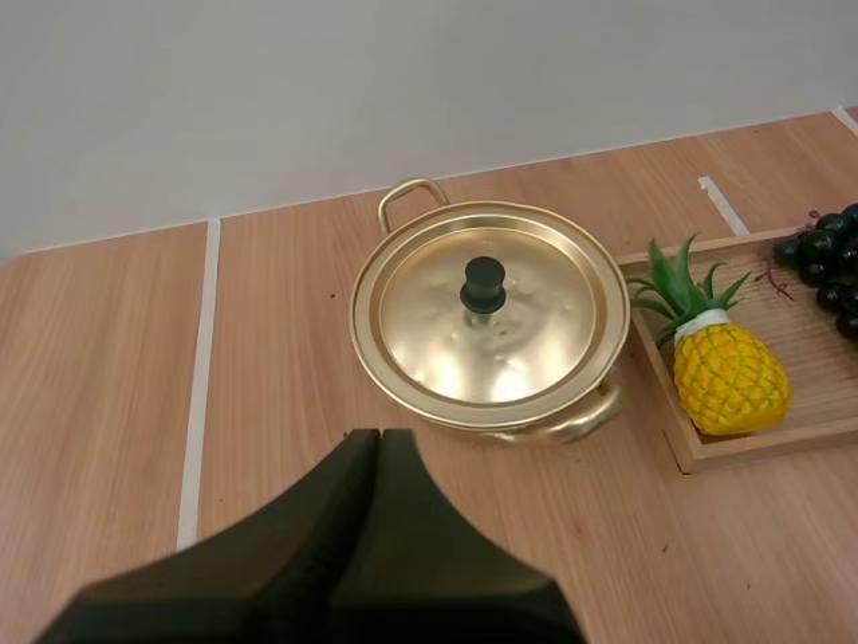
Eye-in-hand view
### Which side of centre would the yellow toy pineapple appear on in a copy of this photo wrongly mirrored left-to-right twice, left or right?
right

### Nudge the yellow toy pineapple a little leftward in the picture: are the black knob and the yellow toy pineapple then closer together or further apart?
closer together

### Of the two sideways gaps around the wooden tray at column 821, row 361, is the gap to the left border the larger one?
yes

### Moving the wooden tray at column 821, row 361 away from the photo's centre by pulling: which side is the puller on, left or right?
right

